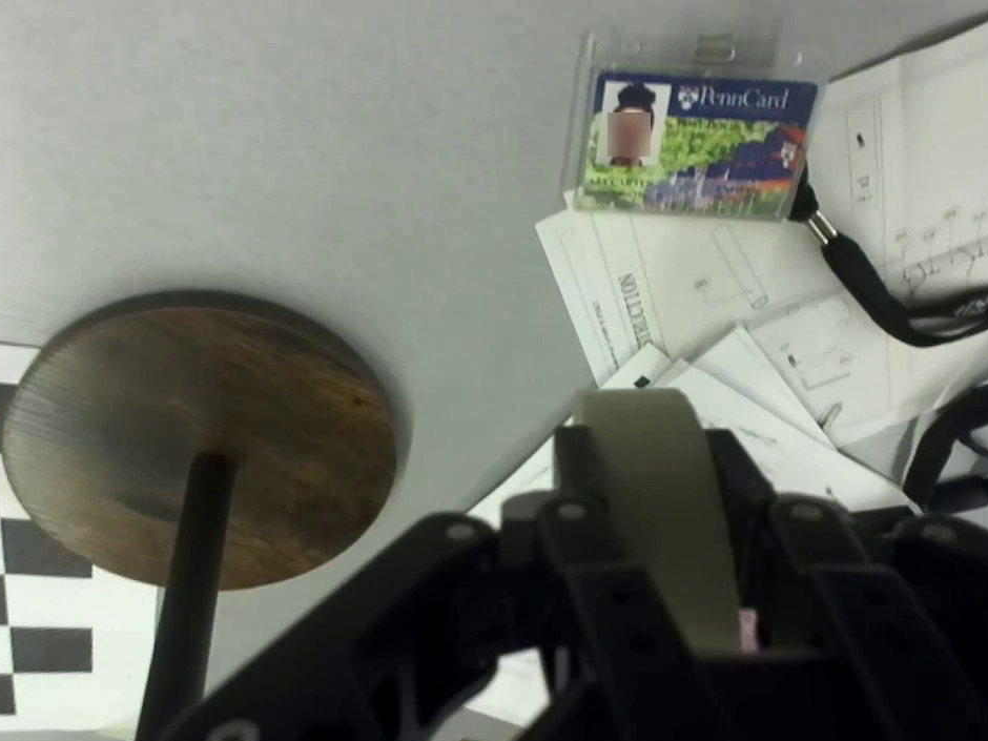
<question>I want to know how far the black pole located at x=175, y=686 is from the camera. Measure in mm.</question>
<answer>Approximately 254 mm.</answer>
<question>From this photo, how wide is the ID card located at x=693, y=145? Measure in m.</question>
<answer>I'd say 0.053 m.</answer>
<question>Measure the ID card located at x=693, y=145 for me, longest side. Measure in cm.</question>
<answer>8.8 cm or so.</answer>
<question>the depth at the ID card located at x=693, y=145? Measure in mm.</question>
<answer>Roughly 305 mm from the viewpoint.</answer>
